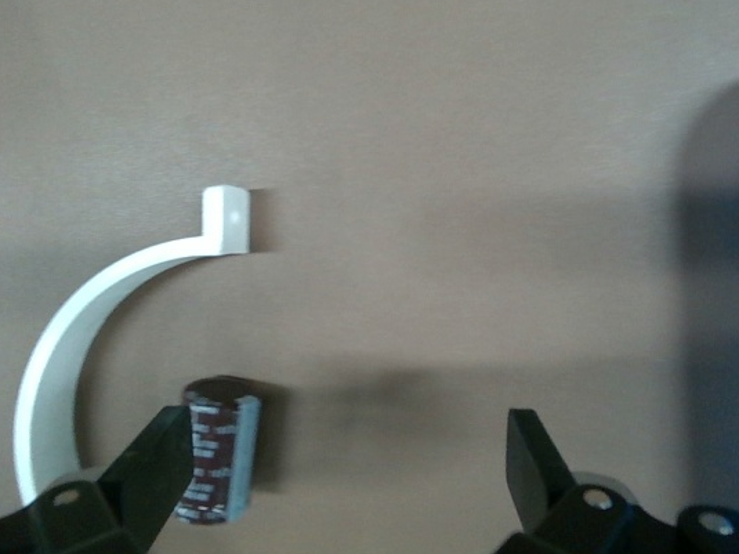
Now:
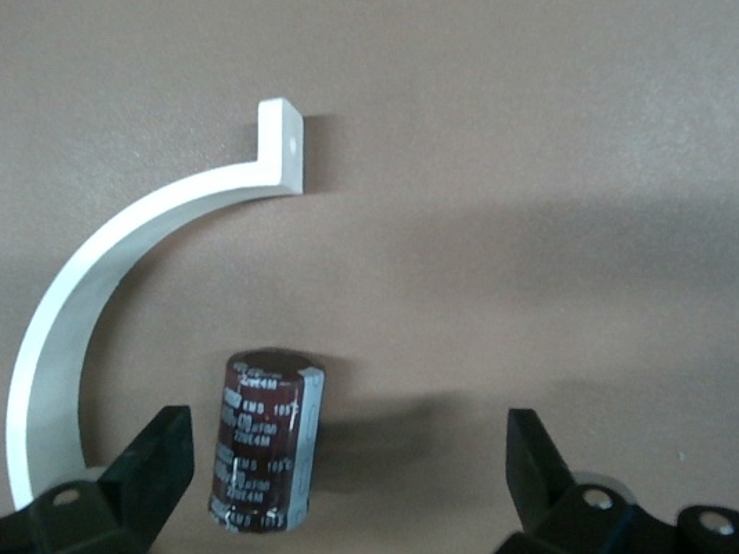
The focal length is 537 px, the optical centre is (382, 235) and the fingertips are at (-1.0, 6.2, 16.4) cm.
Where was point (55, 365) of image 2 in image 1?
[55, 383]
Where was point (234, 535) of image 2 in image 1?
[187, 526]
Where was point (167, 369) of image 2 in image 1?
[143, 390]
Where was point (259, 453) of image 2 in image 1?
[206, 463]
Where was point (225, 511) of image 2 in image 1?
[181, 507]
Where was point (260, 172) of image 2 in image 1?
[205, 244]
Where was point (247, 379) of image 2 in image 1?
[196, 406]
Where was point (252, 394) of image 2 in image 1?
[198, 418]
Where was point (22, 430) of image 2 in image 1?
[27, 435]
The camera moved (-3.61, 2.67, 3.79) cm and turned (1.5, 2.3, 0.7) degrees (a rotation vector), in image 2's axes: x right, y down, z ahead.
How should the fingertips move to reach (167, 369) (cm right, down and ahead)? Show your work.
In image 1: (143, 390)
Lens distortion: small
Without the rotation = (143, 390) rotated by (-1.5, -2.3, -0.7) degrees = (117, 412)
Parallax in x = 117 - 167 = -50 px
Pixels from centre = 117 - 382 = -265 px
Depth = (focal length × move right - pixels from centre × move ahead) / parallax = (537 × (-3.61) - (-265) × 3.79) / (-50) = (-1938.57 - (-1004.35)) / (-50) = -934.22 / (-50) = 18.7 cm
Right of the camera = (x - centre x) × depth / focal length = (167 - 382) × 18.7 / 537 = -7.5 cm
Down from the camera = (y - centre y) × depth / focal length = (369 - 235) × 18.7 / 537 = 4.7 cm
From the fingertips = (right, down, depth) - fingertips = (-7.5, 4.7, 18.7) - (-1.0, 6.2, 16.4) = (-6.5, -1.5, 2.3) cm
Between the fingers? no
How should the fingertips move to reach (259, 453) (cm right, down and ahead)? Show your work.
In image 1: (206, 463)
Lens distortion: small
Without the rotation = (206, 463) rotated by (-1.5, -2.3, -0.7) degrees = (183, 485)
Parallax in x = 183 - 259 = -76 px
Pixels from centre = 183 - 382 = -199 px
Depth = (focal length × move right - pixels from centre × move ahead) / parallax = (537 × (-3.61) - (-199) × 3.79) / (-76) = (-1938.57 - (-754.21)) / (-76) = -1184.36 / (-76) = 15.6 cm
Right of the camera = (x - centre x) × depth / focal length = (259 - 382) × 15.6 / 537 = -3.6 cm
Down from the camera = (y - centre y) × depth / focal length = (453 - 235) × 15.6 / 537 = 6.3 cm
From the fingertips = (right, down, depth) - fingertips = (-3.6, 6.3, 15.6) - (-1.0, 6.2, 16.4) = (-2.6, 0.1, -0.8) cm
Between the fingers? maybe
